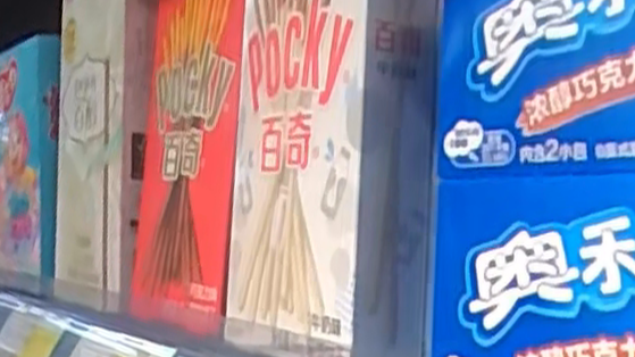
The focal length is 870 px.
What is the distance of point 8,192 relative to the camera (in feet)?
1.650

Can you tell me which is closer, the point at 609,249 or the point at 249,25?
the point at 609,249

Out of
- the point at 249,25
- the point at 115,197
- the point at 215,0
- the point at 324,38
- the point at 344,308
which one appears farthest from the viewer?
the point at 115,197

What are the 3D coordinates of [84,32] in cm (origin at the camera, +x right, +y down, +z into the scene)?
(-11.4, -7.1, 42.9)

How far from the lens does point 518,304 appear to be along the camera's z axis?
183 millimetres

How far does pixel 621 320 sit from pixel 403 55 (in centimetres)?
10.7

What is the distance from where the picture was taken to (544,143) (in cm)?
18.4

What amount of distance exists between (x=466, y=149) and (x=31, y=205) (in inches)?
12.69

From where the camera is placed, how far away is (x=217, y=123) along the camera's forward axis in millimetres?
336

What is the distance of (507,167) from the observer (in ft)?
0.637

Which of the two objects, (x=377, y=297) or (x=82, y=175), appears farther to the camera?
(x=82, y=175)

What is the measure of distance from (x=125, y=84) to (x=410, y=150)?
19.2 centimetres

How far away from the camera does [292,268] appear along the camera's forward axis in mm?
261

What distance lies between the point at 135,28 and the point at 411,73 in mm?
187

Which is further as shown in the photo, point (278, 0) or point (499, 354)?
point (278, 0)

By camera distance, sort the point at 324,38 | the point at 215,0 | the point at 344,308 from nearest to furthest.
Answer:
the point at 344,308, the point at 324,38, the point at 215,0

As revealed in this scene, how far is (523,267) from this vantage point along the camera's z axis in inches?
7.16

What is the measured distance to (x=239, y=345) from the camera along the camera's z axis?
0.292 meters

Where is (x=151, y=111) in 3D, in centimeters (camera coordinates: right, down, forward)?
(-7.3, -2.9, 38.7)

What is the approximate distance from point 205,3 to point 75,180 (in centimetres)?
12.9

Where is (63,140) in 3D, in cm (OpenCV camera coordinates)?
(-13.0, -1.9, 44.7)

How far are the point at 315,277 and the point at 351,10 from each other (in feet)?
0.251

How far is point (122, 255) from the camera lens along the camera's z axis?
391 mm
